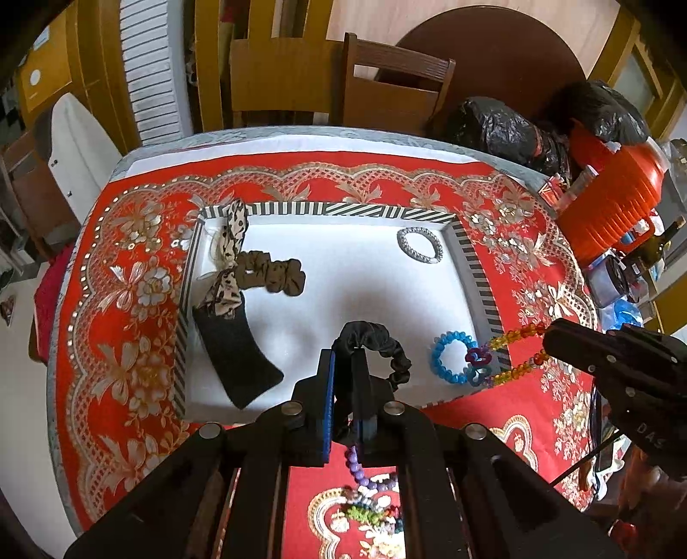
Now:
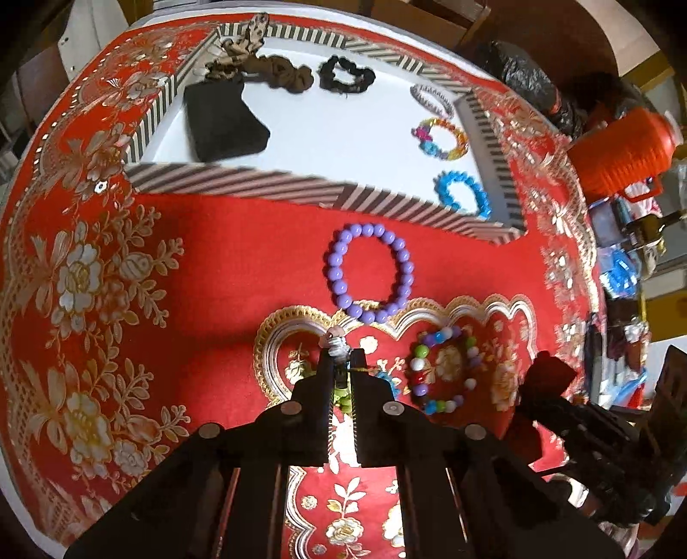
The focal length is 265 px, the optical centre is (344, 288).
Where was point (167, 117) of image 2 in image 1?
[189, 348]
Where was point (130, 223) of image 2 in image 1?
hidden
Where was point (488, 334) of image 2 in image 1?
hidden
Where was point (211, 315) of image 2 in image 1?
hidden
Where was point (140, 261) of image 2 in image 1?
hidden
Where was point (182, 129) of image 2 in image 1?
[205, 356]
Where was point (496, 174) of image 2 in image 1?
[485, 317]
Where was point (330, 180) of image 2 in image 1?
hidden
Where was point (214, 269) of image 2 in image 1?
hidden
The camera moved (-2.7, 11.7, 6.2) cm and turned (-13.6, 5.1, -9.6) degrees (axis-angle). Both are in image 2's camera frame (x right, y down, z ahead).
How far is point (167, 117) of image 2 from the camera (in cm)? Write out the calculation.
In image 1: (189, 348)
Lens distortion: too large to triangulate
Depth by eye ≈ 14.2 cm
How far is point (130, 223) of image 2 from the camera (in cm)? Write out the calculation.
In image 1: hidden, so can't triangulate
Depth by eye ≈ 13.3 cm
